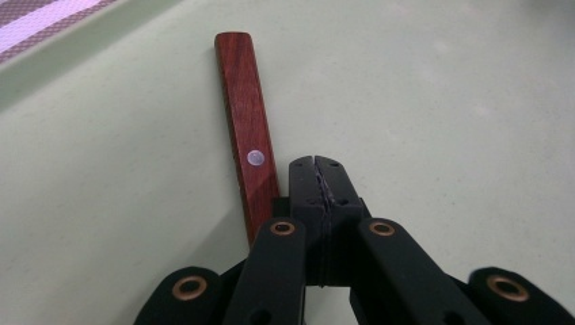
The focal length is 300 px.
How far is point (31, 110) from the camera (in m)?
0.110
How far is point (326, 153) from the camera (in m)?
0.125
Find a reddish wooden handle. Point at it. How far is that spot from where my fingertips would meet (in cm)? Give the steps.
Where the fingertips would meet: at (312, 182), depth ≈ 11.4 cm
Reddish wooden handle: at (233, 46), depth ≈ 12.9 cm
Ahead = object depth − fingertip depth = 12.9 − 11.4 = 1.5 cm
Right of the fingertips ≈ -3.3 cm
Down from the fingertips ≈ -5.9 cm
Distance = √(ahead² + right² + down²) = √(1.5² + (-3.3)² + (-5.9)²) = 6.9 cm
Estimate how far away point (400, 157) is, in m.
0.131
